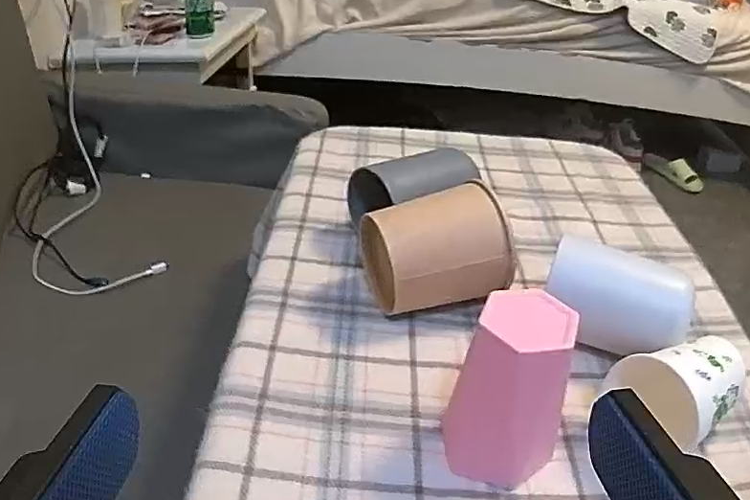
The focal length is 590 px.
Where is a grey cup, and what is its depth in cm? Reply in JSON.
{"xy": [412, 181], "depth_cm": 46.7}
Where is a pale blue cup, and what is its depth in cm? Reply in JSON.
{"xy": [623, 291], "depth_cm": 35.8}
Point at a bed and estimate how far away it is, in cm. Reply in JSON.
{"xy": [478, 15], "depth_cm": 159.9}
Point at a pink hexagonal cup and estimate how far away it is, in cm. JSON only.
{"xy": [513, 387], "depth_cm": 26.8}
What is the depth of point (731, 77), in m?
1.543
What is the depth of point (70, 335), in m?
0.668
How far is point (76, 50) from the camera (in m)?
1.197
